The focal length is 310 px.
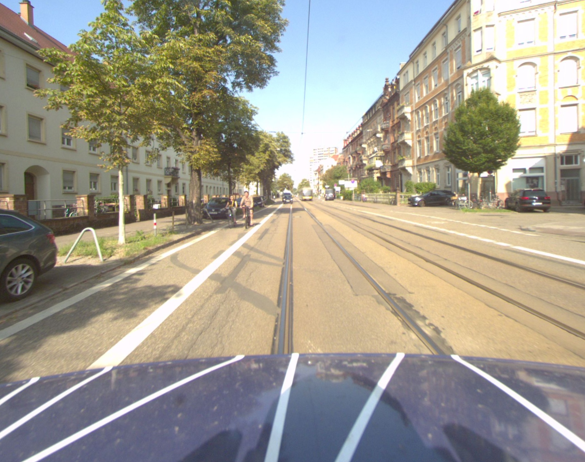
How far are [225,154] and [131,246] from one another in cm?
1910

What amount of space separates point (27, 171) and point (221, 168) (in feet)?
40.5

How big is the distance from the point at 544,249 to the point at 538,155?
22511mm

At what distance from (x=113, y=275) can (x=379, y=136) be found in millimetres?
55703

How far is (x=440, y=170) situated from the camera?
34759 millimetres

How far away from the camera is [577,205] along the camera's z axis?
81.5 ft

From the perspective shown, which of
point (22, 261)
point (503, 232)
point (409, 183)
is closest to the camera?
point (22, 261)

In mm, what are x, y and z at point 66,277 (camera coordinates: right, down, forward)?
(-4926, 976, 6985)

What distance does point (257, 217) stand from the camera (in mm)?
23038

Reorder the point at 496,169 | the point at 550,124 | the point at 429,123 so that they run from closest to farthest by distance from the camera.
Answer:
1. the point at 496,169
2. the point at 550,124
3. the point at 429,123

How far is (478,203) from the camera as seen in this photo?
23.5 metres

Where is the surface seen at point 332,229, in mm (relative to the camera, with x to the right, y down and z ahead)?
(1789, -87, 13932)

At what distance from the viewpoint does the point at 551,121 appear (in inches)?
967

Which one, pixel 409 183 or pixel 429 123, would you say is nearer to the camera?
pixel 429 123

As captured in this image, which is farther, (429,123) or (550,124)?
(429,123)

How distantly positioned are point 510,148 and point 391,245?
17775mm

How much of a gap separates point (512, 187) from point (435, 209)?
7.05 m

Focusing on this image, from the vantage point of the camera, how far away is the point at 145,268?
302 inches

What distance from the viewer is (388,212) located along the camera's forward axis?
24.9 metres

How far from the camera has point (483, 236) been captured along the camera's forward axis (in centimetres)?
1129

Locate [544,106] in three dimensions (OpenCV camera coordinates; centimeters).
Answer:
(2092, -1035, 2458)

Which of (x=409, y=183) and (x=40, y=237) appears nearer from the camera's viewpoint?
(x=40, y=237)

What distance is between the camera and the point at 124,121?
9.41 metres
